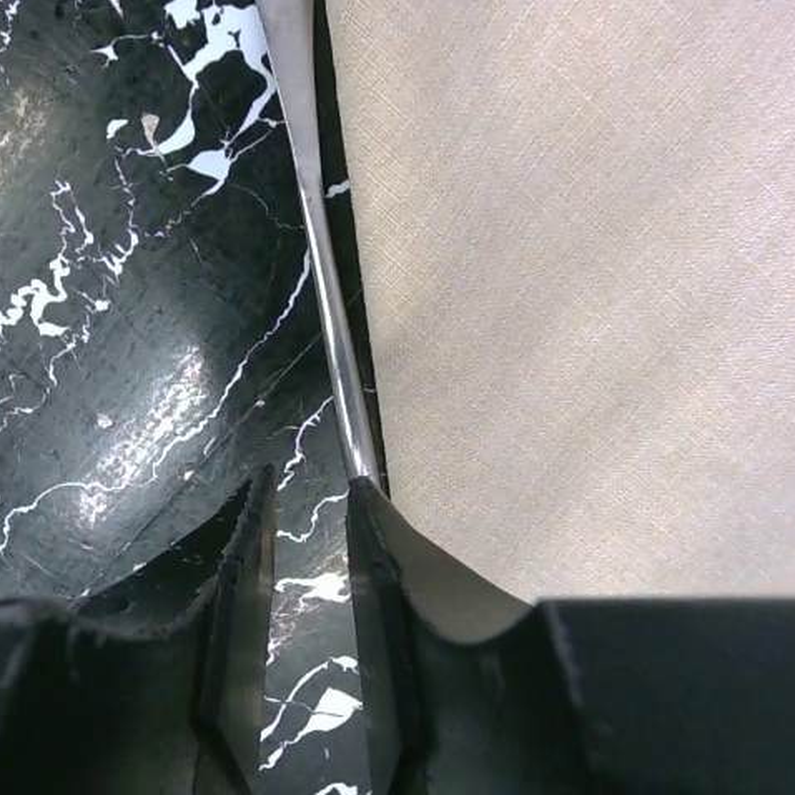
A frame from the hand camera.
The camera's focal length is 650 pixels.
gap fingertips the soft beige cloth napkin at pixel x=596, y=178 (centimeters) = 10.6
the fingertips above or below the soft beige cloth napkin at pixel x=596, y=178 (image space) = below
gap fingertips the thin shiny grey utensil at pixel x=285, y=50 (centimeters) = 10.2
